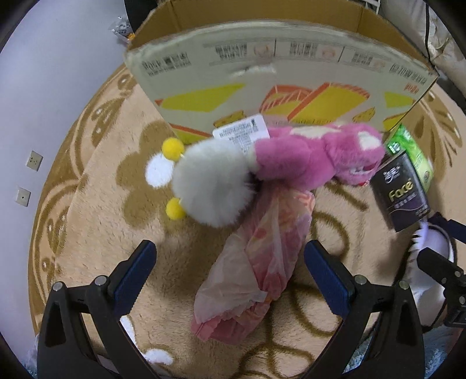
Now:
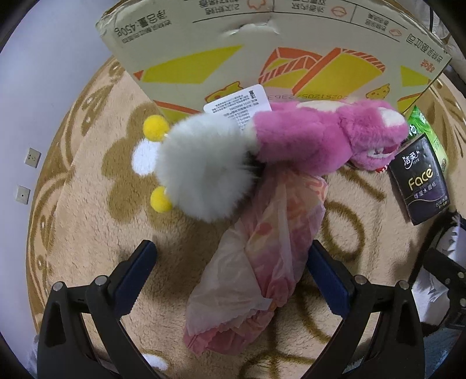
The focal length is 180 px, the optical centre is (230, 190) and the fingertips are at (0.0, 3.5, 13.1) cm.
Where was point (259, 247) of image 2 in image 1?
[256, 247]
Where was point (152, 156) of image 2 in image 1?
[165, 170]
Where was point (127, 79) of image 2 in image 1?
[138, 96]
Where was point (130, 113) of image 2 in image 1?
[142, 129]
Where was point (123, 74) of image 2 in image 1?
[133, 89]
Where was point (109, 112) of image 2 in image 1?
[121, 126]
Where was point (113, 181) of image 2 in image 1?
[127, 191]
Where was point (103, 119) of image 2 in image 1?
[115, 131]
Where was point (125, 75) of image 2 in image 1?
[136, 92]
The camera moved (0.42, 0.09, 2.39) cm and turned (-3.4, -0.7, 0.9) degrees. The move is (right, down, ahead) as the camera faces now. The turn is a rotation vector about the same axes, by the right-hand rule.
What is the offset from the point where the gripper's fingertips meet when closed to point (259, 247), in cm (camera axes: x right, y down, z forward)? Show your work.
In image 1: (256, 247)
Lens distortion: too large to triangulate
Depth by eye ≈ 9.0 cm
Right of the camera ≈ 1.5 cm
Down from the camera ≈ 3.0 cm
Offset = (right, down, depth) - fingertips = (1.5, 3.0, 9.0) - (0.0, 3.5, 13.1) = (1.5, -0.5, -4.1) cm
Between the fingers? maybe
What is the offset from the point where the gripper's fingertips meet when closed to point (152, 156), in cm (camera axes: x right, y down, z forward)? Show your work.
In image 1: (165, 170)
Lens distortion: too large to triangulate
Depth by eye ≈ 13.7 cm
Right of the camera ≈ -6.4 cm
Down from the camera ≈ -2.8 cm
Offset = (right, down, depth) - fingertips = (-6.4, -2.8, 13.7) - (0.0, 3.5, 13.1) = (-6.4, -6.3, 0.6) cm
Between the fingers? no
